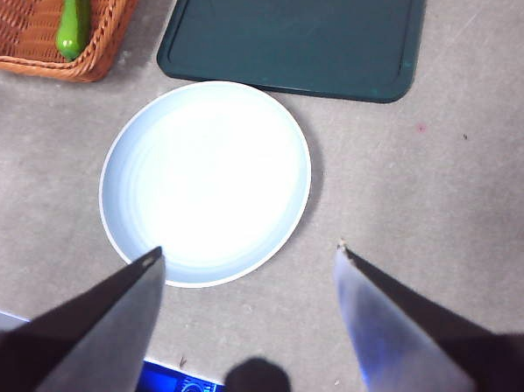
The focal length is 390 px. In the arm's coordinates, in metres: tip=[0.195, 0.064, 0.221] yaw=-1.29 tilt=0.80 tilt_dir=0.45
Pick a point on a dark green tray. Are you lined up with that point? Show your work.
Dark green tray: pixel (294, 34)
Spot straight below the gripper: (292, 315)
Gap right in the picture ≈ 0.014 m
Gap up in the picture ≈ 0.279 m
Picture right, in the arm's axes = (cos(yaw), sin(yaw)) = (cos(-1.29), sin(-1.29)) = (0.277, -0.961)
Picture up, in the arm's axes = (-sin(yaw), cos(yaw)) = (0.961, 0.277)
Move = gap right · picture right + gap up · picture up = 0.014 · (0.277, -0.961) + 0.279 · (0.961, 0.277) = (0.272, 0.064) m
New position = tip + move = (0.195, 0.064) + (0.272, 0.064) = (0.467, 0.128) m
Length of the move = √(0.272² + 0.064²) = 0.279 m
Lined up (within 0.02 m)? 0.279 ≥ 0.02, so no
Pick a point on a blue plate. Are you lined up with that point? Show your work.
Blue plate: pixel (207, 182)
Spot straight below the gripper: (292, 315)
Gap right in the picture ≈ -0.077 m
Gap up in the picture ≈ 0.122 m
Picture right, in the arm's axes = (cos(yaw), sin(yaw)) = (cos(-1.29), sin(-1.29)) = (0.277, -0.961)
Picture up, in the arm's axes = (-sin(yaw), cos(yaw)) = (0.961, 0.277)
Move = gap right · picture right + gap up · picture up = -0.077 · (0.277, -0.961) + 0.122 · (0.961, 0.277) = (0.096, 0.108) m
New position = tip + move = (0.195, 0.064) + (0.096, 0.108) = (0.291, 0.172) m
Length of the move = √(0.096² + 0.108²) = 0.144 m
Lined up (within 0.02 m)? 0.144 ≥ 0.02, so no
